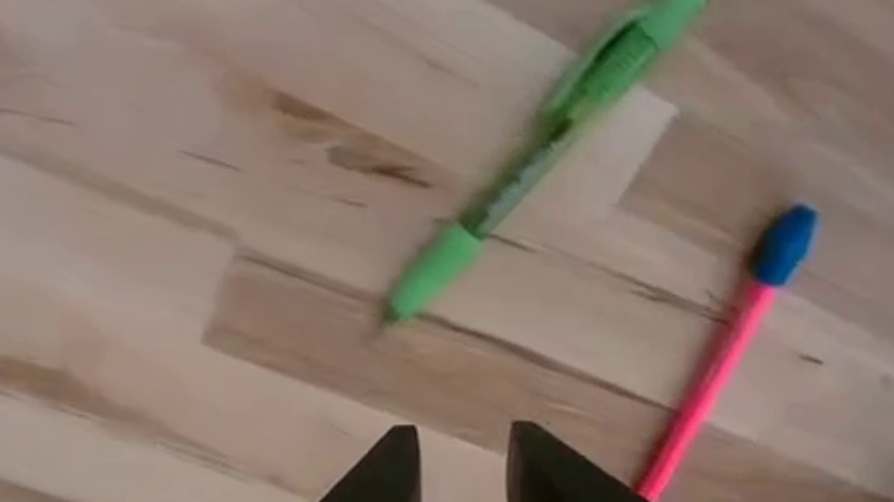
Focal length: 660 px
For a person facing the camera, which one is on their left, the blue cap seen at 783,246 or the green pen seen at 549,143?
the blue cap
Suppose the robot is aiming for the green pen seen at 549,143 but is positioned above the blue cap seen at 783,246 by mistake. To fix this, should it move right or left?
left
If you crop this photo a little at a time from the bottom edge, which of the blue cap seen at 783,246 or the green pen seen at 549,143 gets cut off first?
the blue cap
